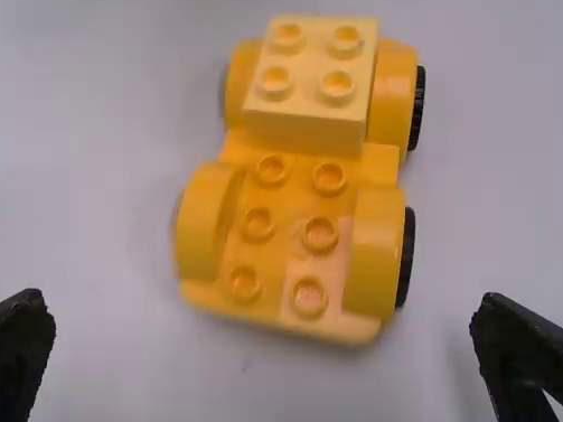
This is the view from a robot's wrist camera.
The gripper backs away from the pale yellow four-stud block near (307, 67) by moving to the left.
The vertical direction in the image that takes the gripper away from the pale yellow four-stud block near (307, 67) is down.
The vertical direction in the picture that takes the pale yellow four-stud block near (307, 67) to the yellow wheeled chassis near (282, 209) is down.
